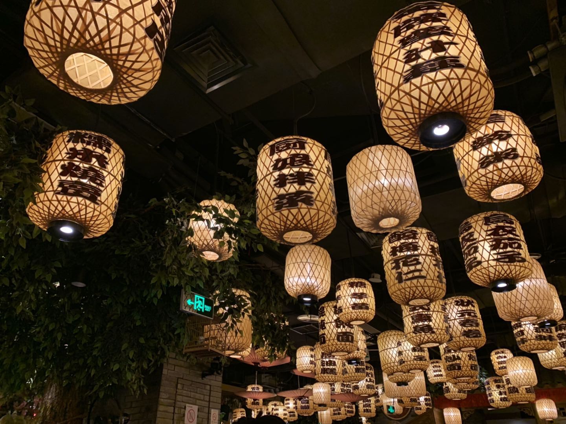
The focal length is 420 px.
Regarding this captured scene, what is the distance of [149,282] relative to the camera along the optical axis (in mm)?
3578

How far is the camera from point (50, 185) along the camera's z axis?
6.25 feet

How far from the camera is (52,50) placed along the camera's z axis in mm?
1094

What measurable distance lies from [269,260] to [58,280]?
2411 millimetres

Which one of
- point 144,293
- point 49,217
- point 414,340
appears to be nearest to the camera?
point 49,217

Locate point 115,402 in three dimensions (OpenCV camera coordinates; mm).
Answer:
(-2054, 2343, 5086)

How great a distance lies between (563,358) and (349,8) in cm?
503

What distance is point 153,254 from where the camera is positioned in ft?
11.3

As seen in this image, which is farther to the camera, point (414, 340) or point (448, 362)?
point (448, 362)

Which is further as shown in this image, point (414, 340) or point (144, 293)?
point (414, 340)

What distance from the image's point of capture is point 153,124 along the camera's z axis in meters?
3.13

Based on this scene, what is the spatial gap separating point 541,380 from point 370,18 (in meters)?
12.1

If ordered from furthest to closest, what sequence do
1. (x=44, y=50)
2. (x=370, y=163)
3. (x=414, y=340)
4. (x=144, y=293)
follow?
(x=414, y=340), (x=144, y=293), (x=370, y=163), (x=44, y=50)

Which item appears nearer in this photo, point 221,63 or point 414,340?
point 221,63

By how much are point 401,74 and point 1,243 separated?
2855 millimetres

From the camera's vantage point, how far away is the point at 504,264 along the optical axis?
108 inches

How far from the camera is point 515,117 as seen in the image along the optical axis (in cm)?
231

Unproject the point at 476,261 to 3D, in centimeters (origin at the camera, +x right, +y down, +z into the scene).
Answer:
(133, 34, 284)

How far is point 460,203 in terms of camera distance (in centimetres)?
418

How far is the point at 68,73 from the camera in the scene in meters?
1.25

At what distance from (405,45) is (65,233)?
1656 millimetres

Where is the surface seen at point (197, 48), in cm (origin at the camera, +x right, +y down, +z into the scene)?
(-53, -101, 256)

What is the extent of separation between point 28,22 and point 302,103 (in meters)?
2.86
